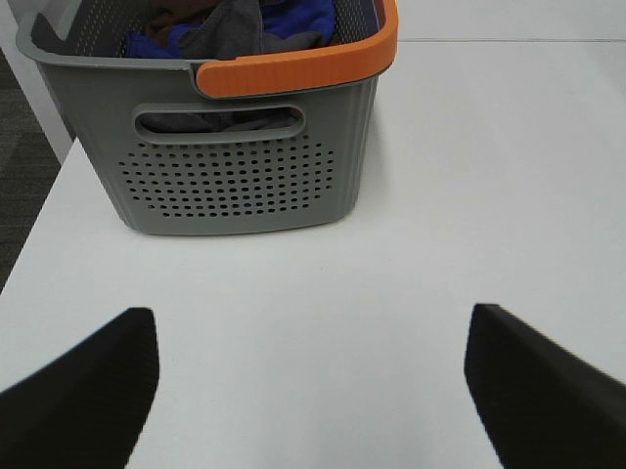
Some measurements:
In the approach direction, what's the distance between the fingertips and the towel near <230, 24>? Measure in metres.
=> 0.378
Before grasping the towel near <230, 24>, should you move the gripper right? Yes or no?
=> no
